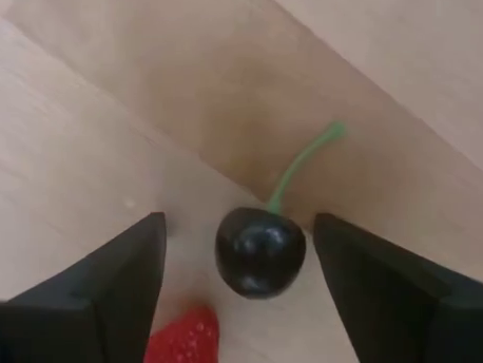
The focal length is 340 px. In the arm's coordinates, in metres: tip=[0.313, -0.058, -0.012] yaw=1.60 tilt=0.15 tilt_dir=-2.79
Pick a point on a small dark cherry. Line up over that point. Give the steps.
Small dark cherry: pixel (261, 251)
Spot straight below the gripper: (251, 231)
Offset right in the picture ≈ 0.002 m
Offset up in the picture ≈ 0.000 m
Picture right, in the arm's axes = (cos(yaw), sin(yaw)) = (cos(1.60), sin(1.60)) = (-0.029, 1.000)
Picture up, in the arm's axes = (-sin(yaw), cos(yaw)) = (-1.000, -0.029)
Move = offset right × picture right + offset up × picture up = 0.002 × (-0.029, 1.000) + 0.000 × (-1.000, -0.029) = (0.000, 0.002) m
Target = tip + move = (0.313, -0.058) + (0.000, 0.002) = (0.313, -0.056) m
Distance to move = √(0.000² + 0.002²) = 0.002 m
Lined up already (within 0.02 m)? 0.002 < 0.02, so yes
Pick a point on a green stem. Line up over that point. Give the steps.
Green stem: pixel (335, 132)
Spot straight below the gripper: (251, 231)
Offset right in the picture ≈ 0.026 m
Offset up in the picture ≈ 0.031 m
Picture right, in the arm's axes = (cos(yaw), sin(yaw)) = (cos(1.60), sin(1.60)) = (-0.029, 1.000)
Picture up, in the arm's axes = (-sin(yaw), cos(yaw)) = (-1.000, -0.029)
Move = offset right × picture right + offset up × picture up = 0.026 × (-0.029, 1.000) + 0.031 × (-1.000, -0.029) = (-0.032, 0.025) m
Target = tip + move = (0.313, -0.058) + (-0.032, 0.025) = (0.281, -0.033) m
Distance to move = √((-0.032)² + 0.025²) = 0.041 m
Lined up already (within 0.02 m)? 0.041 ≥ 0.02, so no
